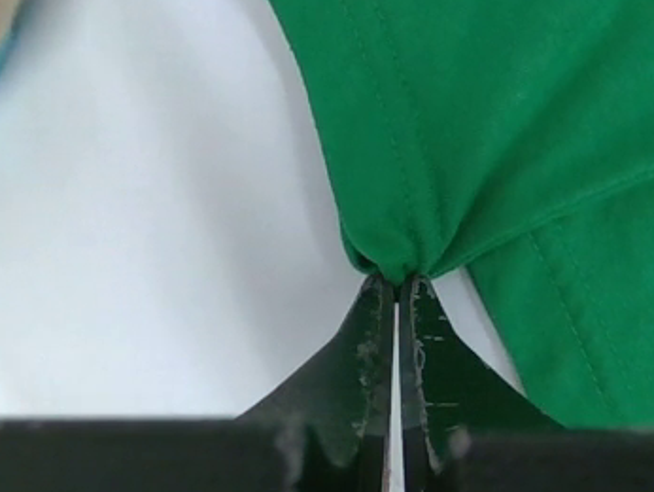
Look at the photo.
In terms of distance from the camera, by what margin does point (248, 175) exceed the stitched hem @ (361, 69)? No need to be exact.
0.02 m
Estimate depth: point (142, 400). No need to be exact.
0.20 m
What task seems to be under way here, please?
Folding or moving a green garment
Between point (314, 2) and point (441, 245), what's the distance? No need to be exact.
0.06 m
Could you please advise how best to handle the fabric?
Keep a firm pinch on the hemmed edge and move it slowly so the cloth doesn't slip or bunch up.
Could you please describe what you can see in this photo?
A dark two-fingered gripper is pinching the edge of a green piece of fabric with stitched hems, which looks like a garment. The fabric lies over a plain white surface. A small beige and blue item is just visible in the top left corner.
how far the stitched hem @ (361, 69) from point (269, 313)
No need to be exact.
0.06 m
